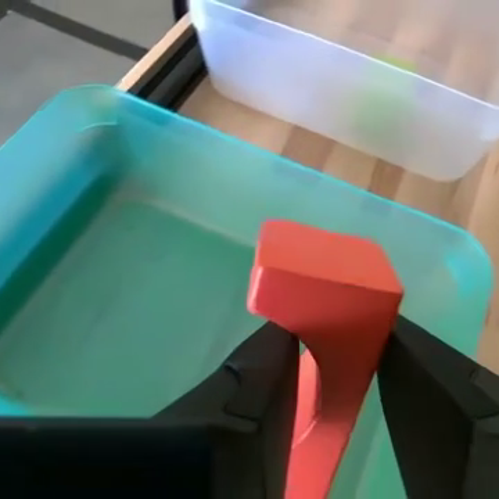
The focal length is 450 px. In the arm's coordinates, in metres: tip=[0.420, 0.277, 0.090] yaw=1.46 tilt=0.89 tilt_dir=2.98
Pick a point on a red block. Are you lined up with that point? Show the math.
Red block: at (325, 284)
Spot straight below the gripper: (343, 331)
Error right in the image ≈ -0.008 m
Error up in the image ≈ -0.002 m
Image right, in the arm's axes = (cos(yaw), sin(yaw)) = (cos(1.46), sin(1.46)) = (0.111, 0.994)
Image up, in the arm's axes = (-sin(yaw), cos(yaw)) = (-0.994, 0.111)
Move = error right * image right + error up * image up = -0.008 * (0.111, 0.994) + (-0.002) * (-0.994, 0.111) = (0.001, -0.008) m
Target = tip + move = (0.420, 0.277) + (0.001, -0.008) = (0.421, 0.269) m
Distance to move = sqrt(0.001^2 + (-0.008)^2) = 0.008 m
Lined up (within 0.02 m)? 0.008 < 0.02, so yes
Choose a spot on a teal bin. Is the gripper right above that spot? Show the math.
Teal bin: at (51, 304)
Spot straight below the gripper: (343, 331)
Error right in the image ≈ -0.120 m
Error up in the image ≈ 0.046 m
Image right, in the arm's axes = (cos(yaw), sin(yaw)) = (cos(1.46), sin(1.46)) = (0.111, 0.994)
Image up, in the arm's axes = (-sin(yaw), cos(yaw)) = (-0.994, 0.111)
Move = error right * image right + error up * image up = -0.120 * (0.111, 0.994) + 0.046 * (-0.994, 0.111) = (-0.059, -0.114) m
Target = tip + move = (0.420, 0.277) + (-0.059, -0.114) = (0.361, 0.163) m
Distance to move = sqrt((-0.059)^2 + (-0.114)^2) = 0.128 m
Lined up (within 0.02 m)? 0.128 >= 0.02, so no
